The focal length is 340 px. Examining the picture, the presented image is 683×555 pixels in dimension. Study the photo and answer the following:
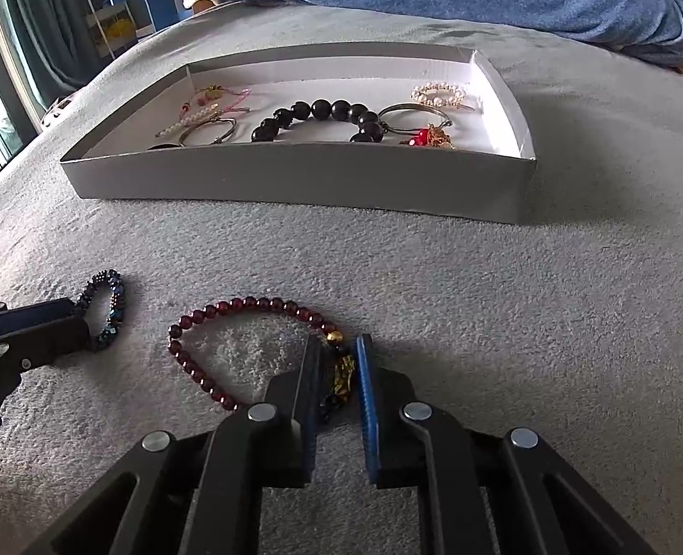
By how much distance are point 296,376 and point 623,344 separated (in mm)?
129

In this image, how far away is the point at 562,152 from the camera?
0.605 ft

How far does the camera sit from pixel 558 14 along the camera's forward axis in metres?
0.449

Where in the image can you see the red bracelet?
[228,322]

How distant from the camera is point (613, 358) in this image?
0.100m

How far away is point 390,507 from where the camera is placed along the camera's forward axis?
3.31 inches

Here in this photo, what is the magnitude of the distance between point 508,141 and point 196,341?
7.12 inches

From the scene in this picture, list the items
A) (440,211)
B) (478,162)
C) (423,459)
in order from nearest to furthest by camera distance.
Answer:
(423,459) < (478,162) < (440,211)

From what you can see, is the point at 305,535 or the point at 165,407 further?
the point at 165,407

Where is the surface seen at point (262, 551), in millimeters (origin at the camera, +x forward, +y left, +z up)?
(77, 23, -83)

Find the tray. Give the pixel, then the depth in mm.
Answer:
(306, 178), 150 mm

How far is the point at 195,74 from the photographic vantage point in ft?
0.942

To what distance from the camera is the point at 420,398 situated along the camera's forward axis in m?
0.105

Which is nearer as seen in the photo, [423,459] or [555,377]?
[423,459]

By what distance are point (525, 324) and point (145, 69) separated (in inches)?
24.25

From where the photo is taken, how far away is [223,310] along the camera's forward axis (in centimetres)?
12.9

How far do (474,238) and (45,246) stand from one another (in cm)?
27.4

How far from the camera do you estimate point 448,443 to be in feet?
0.218

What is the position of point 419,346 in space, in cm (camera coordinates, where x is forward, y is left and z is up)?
(11.6, -2.7, -2.4)
